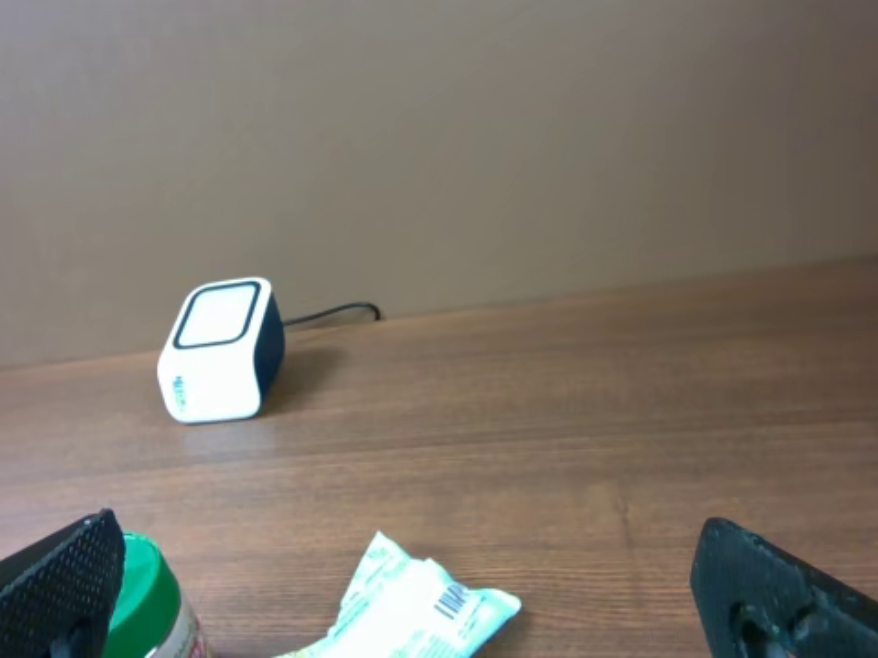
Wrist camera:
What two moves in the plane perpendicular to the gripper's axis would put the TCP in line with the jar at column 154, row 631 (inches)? left by 3.9 and down by 5.3
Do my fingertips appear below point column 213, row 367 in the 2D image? yes
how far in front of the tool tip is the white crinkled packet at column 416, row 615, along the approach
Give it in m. 0.117
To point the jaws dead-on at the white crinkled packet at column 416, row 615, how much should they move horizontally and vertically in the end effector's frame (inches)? right by 0.1 and down by 6.2
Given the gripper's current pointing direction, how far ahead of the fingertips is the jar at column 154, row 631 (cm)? 8.8
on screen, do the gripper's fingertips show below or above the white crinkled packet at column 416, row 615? above
